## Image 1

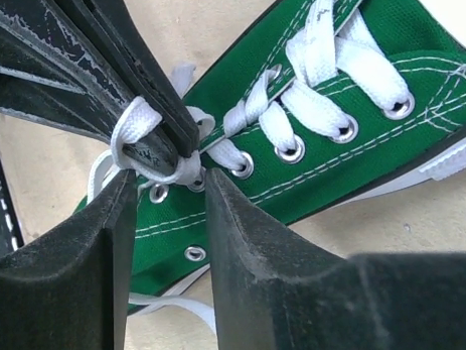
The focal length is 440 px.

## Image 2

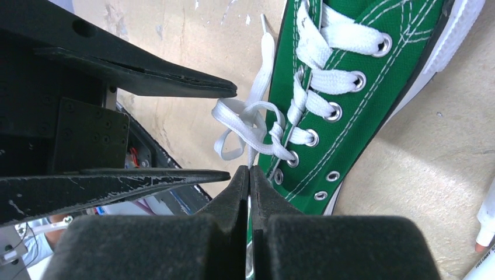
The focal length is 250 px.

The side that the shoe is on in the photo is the right.
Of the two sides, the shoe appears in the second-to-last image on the right.
